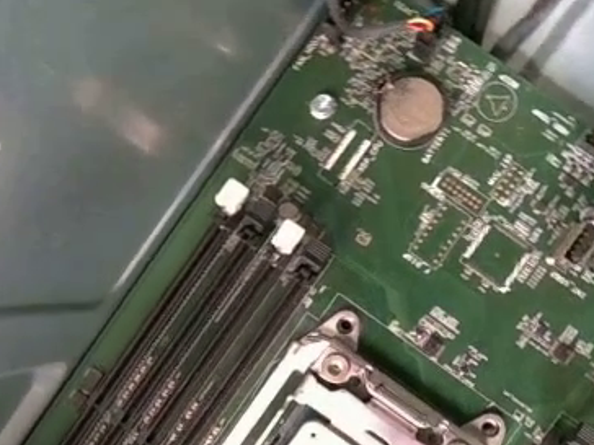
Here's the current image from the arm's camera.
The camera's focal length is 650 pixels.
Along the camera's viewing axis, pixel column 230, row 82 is 186 mm out.
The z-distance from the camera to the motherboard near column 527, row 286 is 198 mm.
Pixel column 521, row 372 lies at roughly 196 mm from the camera.
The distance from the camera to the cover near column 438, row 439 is 193 mm.
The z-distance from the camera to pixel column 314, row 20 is 209 mm.
